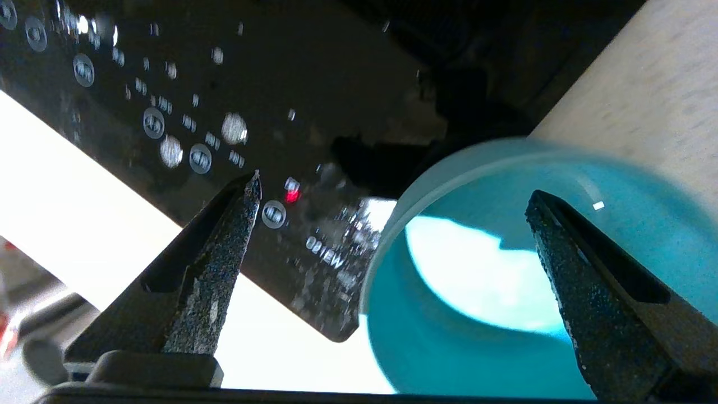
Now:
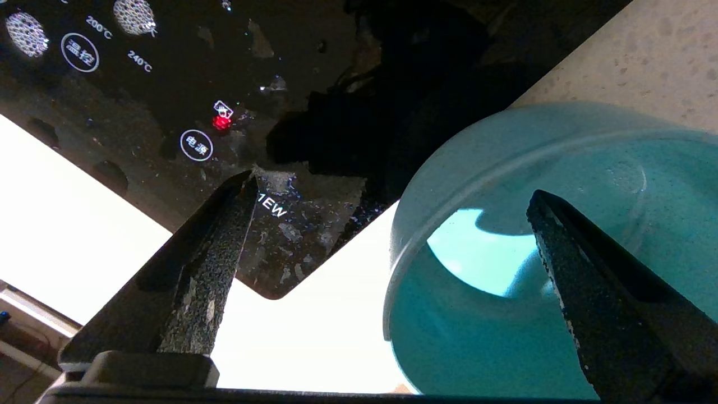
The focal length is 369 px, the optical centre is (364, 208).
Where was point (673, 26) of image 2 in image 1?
[639, 77]
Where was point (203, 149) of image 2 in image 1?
[278, 218]
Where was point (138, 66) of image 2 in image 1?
[234, 165]
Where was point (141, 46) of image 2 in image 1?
[238, 148]
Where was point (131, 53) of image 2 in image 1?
[231, 155]
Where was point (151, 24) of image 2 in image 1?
[244, 133]
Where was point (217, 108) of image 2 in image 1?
[289, 183]
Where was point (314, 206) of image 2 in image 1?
[365, 256]
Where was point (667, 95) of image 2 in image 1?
[657, 130]
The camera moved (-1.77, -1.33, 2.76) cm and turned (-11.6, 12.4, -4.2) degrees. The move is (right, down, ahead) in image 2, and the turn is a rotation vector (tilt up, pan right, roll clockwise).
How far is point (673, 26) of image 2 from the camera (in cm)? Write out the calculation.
In image 1: (639, 77)
Lens distortion: small
With the camera's turn undone = (639, 77) rotated by (11.6, -12.4, 4.2) degrees = (558, 27)
Parallax in x = 558 − 673 = -115 px
Pixels from centre = 558 − 364 = 194 px
Depth = (focal length × move right − pixels from centre × move ahead) / parallax = (369 × (-1.77) − 194 × 2.76) / (-115) = (-653.13 − 535.44) / (-115) = -1188.57 / (-115) = 10.3 cm
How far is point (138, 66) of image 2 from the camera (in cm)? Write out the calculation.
In image 1: (234, 165)
Lens distortion: small
With the camera's turn undone = (234, 165) rotated by (11.6, -12.4, 4.2) degrees = (132, 62)
Parallax in x = 132 − 138 = -6 px, too small to triangulate
Depth ≈ 11.8 cm
